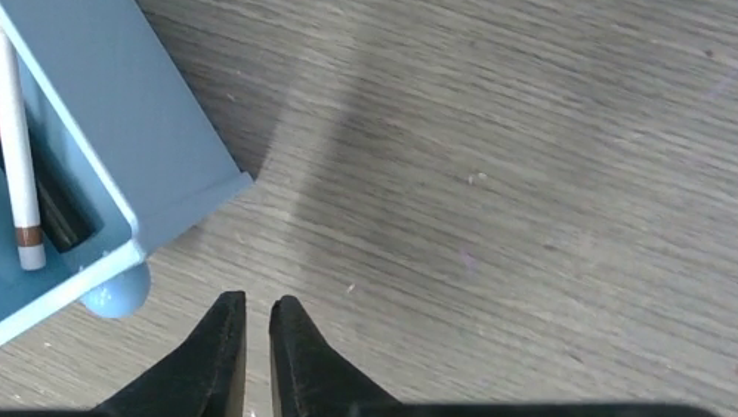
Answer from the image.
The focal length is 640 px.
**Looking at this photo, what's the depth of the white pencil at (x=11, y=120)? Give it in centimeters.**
Looks like 16.9 centimeters.

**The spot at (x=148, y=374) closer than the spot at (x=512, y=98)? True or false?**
true

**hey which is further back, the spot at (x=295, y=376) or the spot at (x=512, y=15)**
The spot at (x=512, y=15) lies farther out.

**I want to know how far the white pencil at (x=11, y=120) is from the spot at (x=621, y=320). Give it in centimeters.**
It comes to 17.8 centimeters.

